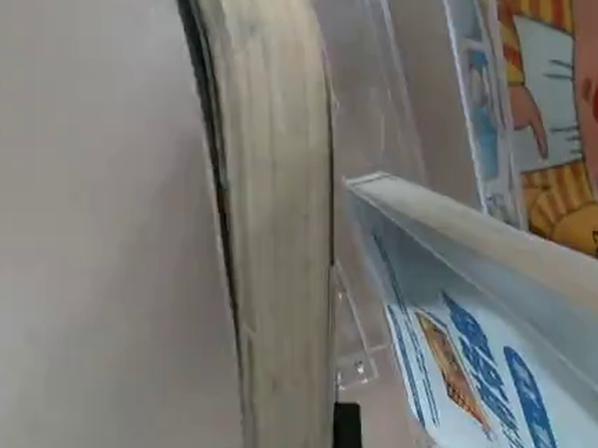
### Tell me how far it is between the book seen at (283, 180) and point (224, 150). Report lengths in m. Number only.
0.009

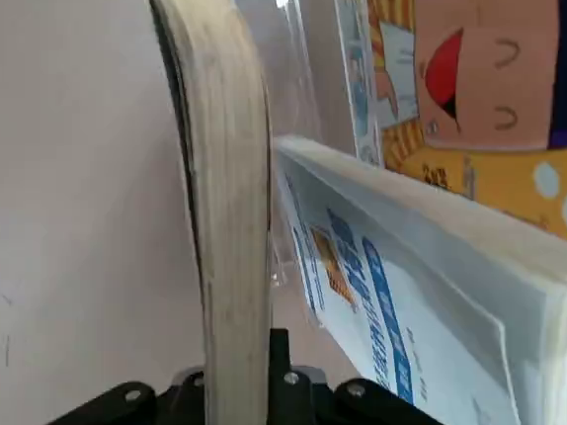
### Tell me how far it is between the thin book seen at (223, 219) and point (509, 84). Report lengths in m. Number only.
0.105

